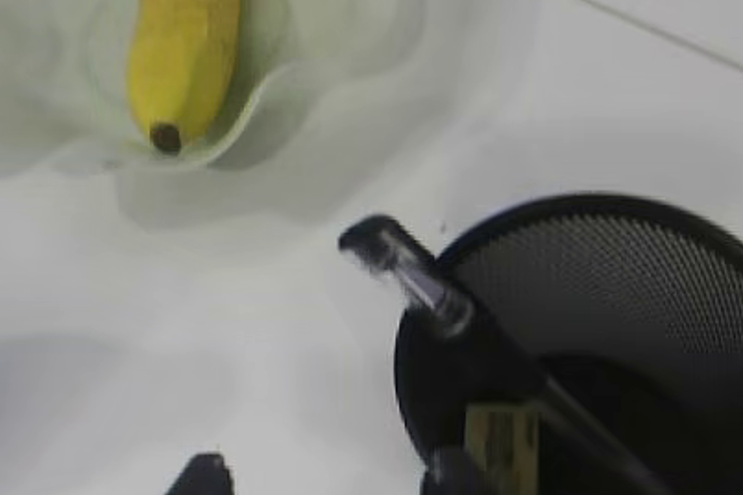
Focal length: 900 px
[request] To reach the eraser at [511, 458] from the image centre, should the gripper move towards or away from the image's left edge?
[reply] away from
[request] Treating the image as a 2D array with row 0 at the bottom, is the eraser at [511, 458] in a lower-numbered row than the pen at [474, 344]?
[reply] yes
